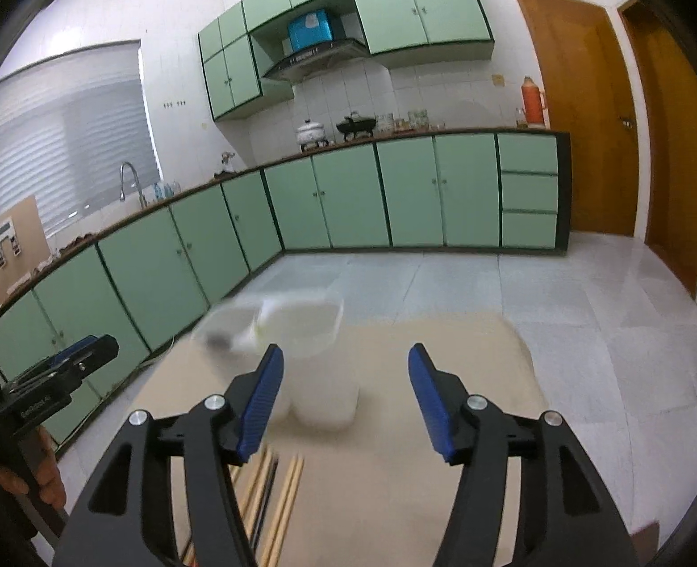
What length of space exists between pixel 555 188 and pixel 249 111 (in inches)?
98.91

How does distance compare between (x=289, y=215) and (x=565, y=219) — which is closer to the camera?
(x=565, y=219)

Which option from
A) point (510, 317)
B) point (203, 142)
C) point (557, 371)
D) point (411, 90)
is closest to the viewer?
point (557, 371)

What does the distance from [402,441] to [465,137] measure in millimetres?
1539

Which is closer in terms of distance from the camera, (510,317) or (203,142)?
(510,317)

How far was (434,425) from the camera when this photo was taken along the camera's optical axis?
77 millimetres

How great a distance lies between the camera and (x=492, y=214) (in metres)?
1.43

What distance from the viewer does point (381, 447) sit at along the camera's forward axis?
22.9 centimetres

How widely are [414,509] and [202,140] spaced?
264.1 centimetres

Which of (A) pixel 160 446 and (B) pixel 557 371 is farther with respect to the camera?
(B) pixel 557 371

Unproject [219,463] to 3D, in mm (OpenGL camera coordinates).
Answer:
(-31, -44, -51)

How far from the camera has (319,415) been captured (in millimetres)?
258

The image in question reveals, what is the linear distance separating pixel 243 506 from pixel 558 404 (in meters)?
0.91

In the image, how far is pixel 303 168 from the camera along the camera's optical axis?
1.80 meters

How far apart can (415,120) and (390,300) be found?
109.6cm

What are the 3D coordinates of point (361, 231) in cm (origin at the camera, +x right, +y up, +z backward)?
(9.3, 36.1, -188.2)

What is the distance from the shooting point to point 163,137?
5.180 ft

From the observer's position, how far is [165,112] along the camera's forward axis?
153.1cm

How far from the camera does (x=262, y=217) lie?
78.97 inches

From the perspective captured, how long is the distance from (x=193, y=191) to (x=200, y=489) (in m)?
1.76

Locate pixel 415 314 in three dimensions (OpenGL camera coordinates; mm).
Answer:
(305, -140, -1228)

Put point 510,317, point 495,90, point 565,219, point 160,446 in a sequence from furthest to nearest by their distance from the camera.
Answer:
point 495,90, point 565,219, point 510,317, point 160,446

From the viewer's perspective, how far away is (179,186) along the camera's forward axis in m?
1.77
